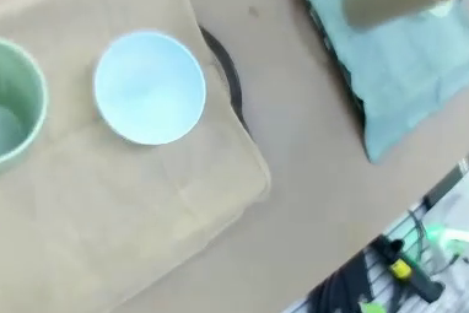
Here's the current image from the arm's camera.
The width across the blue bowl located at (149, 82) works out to 112 mm.
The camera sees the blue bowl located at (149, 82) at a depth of 426 mm.
